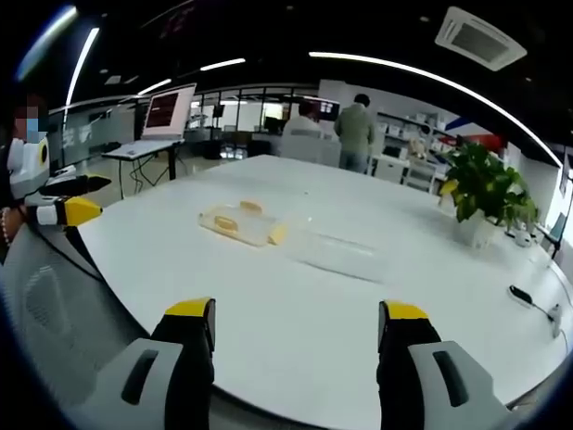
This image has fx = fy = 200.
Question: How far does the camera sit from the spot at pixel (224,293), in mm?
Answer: The camera sees the spot at pixel (224,293) at a depth of 249 mm.

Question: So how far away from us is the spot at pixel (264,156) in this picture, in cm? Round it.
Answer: The depth of the spot at pixel (264,156) is 130 cm.

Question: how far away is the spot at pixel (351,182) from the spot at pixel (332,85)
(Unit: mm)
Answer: The segment joining the spot at pixel (332,85) and the spot at pixel (351,182) has a length of 5401 mm.

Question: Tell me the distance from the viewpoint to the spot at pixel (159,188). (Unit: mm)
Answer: From the lens, the spot at pixel (159,188) is about 588 mm away.

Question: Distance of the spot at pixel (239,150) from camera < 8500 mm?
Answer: yes

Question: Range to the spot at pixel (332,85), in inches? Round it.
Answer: The depth of the spot at pixel (332,85) is 187 in.

